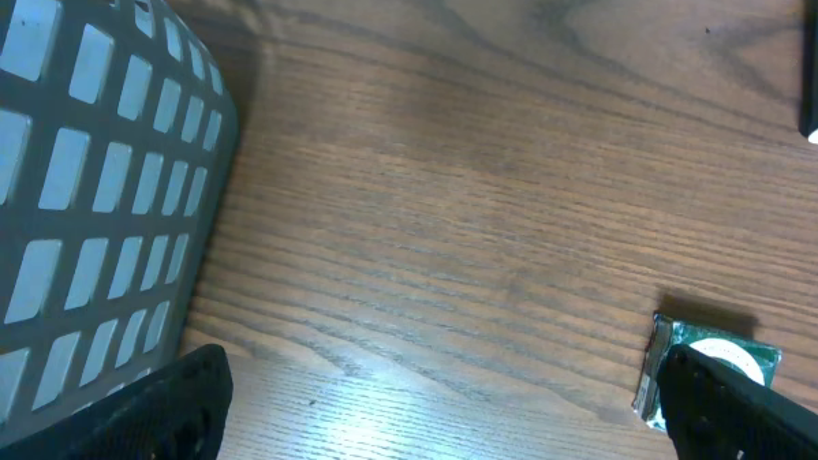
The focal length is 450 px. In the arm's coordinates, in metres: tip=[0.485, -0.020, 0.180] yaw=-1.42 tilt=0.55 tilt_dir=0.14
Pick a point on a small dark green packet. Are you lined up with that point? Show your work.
Small dark green packet: at (755, 355)
Where the gripper would land: (436, 295)
Offset right in the image ≈ 0.181 m
Offset up in the image ≈ -0.029 m
Image right, in the arm's axes = (cos(yaw), sin(yaw)) = (cos(-1.42), sin(-1.42)) = (0.150, -0.989)
Image up, in the arm's axes = (-sin(yaw), cos(yaw)) = (0.989, 0.150)
Move = offset right × image right + offset up × image up = 0.181 × (0.150, -0.989) + (-0.029) × (0.989, 0.150) = (-0.002, -0.183) m
New position = tip + move = (0.485, -0.020) + (-0.002, -0.183) = (0.483, -0.203) m
Distance to move = √((-0.002)² + (-0.183)²) = 0.183 m
Lined up (within 0.02 m)? 0.183 ≥ 0.02, so no
